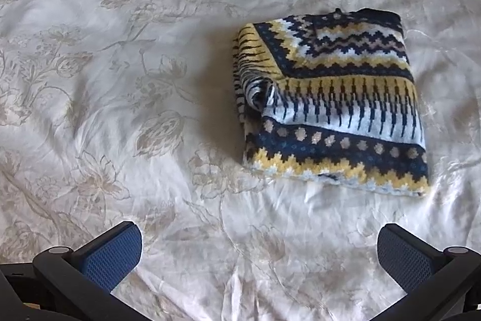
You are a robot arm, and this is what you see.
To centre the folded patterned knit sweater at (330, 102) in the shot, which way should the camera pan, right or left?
right
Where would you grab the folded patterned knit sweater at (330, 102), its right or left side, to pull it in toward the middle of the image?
left
